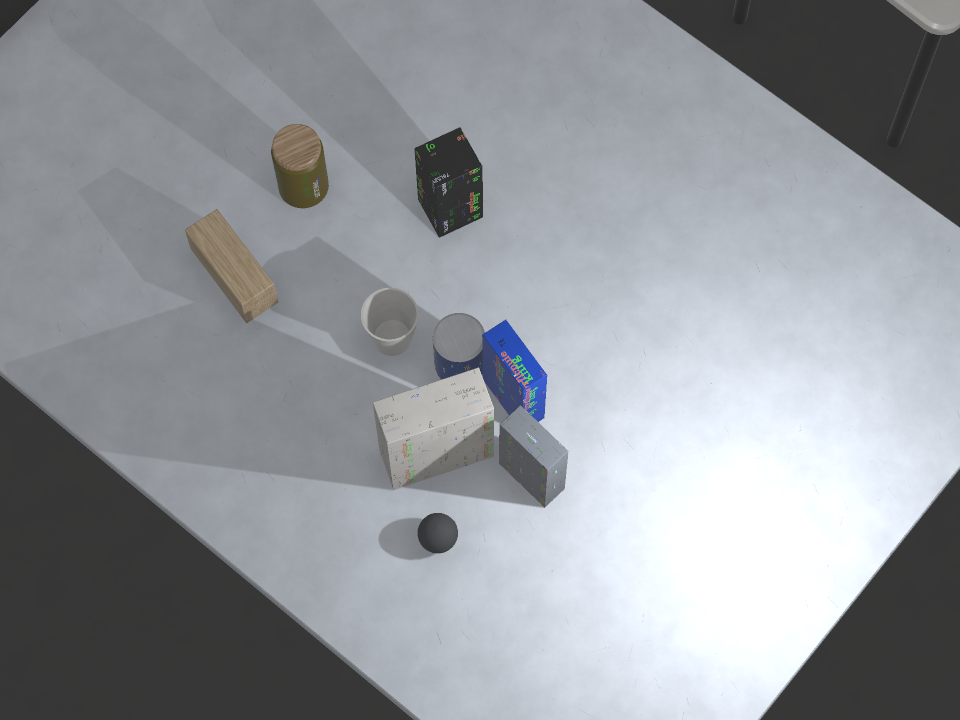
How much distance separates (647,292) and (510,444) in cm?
36.9

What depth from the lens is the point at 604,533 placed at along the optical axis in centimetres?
319.0

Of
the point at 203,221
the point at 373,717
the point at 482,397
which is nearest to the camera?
the point at 482,397

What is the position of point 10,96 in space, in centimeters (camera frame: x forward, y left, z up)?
(343.6, 71.1, 39.9)

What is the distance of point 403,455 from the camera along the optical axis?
3.09 metres

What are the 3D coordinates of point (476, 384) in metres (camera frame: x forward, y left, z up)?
(3.049, 0.005, -0.033)

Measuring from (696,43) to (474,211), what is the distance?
0.45 meters

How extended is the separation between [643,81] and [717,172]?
186mm

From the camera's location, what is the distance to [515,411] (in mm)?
3073

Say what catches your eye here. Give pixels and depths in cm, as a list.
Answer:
- jar [300, 166]: 323.8 cm
- can [457, 345]: 317.3 cm

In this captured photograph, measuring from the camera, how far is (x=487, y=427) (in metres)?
3.10

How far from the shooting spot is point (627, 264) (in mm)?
3334

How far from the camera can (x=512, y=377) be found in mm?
3090

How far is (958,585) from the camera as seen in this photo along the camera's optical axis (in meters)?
3.93

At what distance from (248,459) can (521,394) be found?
41.8cm

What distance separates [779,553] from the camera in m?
3.18

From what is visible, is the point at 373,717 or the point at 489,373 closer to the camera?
the point at 489,373

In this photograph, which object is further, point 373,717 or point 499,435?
point 373,717
